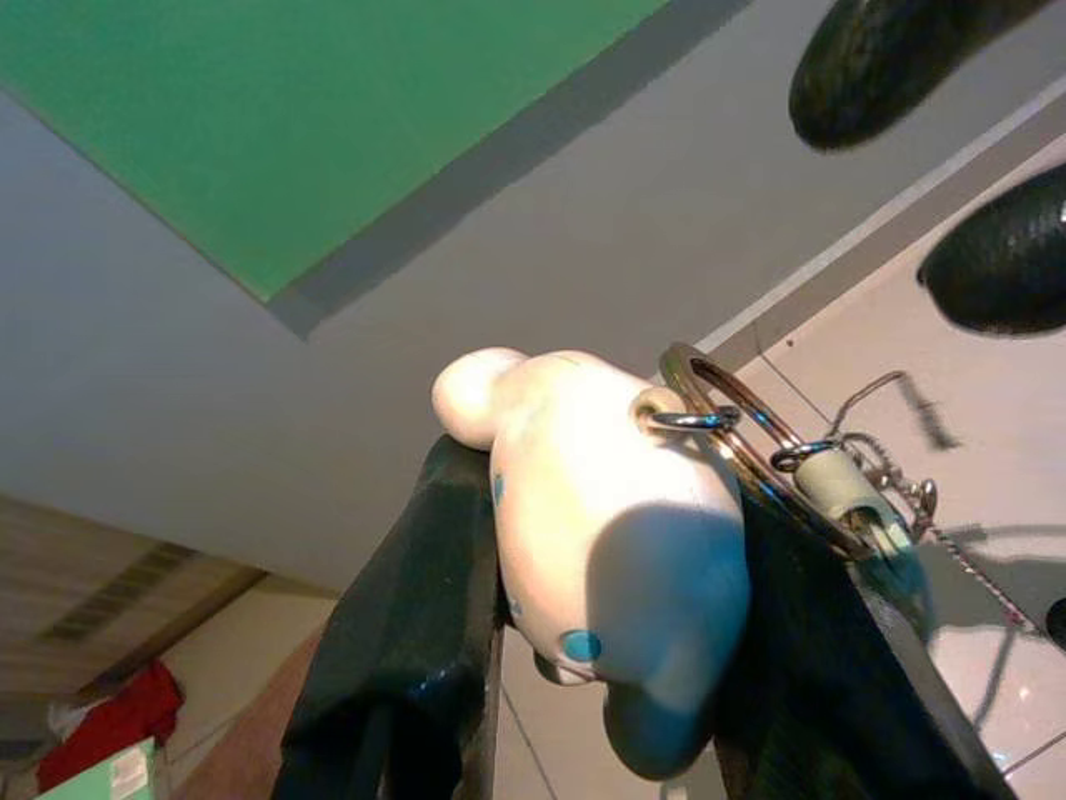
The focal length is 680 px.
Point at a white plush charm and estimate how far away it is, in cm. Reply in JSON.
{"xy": [620, 529], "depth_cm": 6.1}
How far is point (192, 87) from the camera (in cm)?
40.2
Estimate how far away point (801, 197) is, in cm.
79.1
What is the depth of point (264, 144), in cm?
44.4
